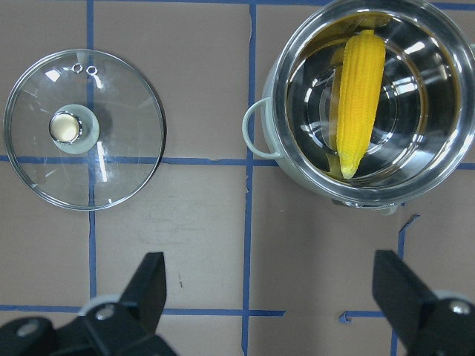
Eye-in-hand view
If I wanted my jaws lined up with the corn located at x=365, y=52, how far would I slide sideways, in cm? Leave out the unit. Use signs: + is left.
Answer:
-13
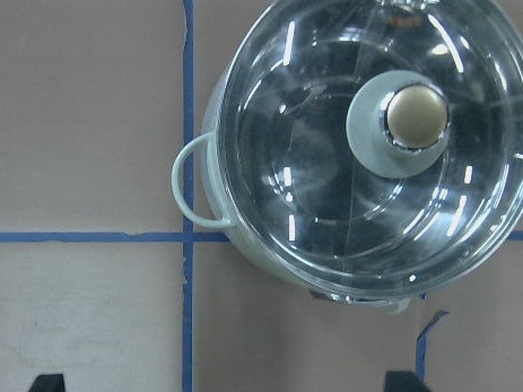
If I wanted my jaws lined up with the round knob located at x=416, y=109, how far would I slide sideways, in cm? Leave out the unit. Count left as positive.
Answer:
-12
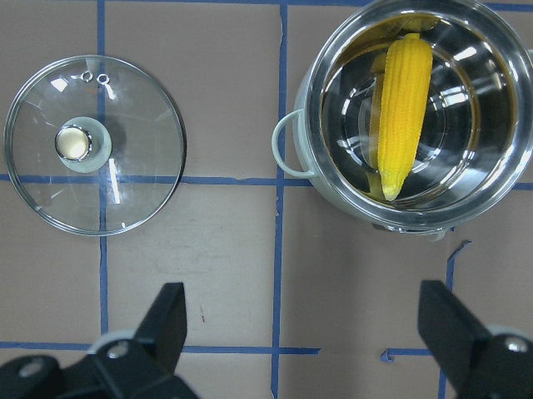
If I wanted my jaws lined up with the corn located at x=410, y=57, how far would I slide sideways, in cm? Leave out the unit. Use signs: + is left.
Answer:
-13
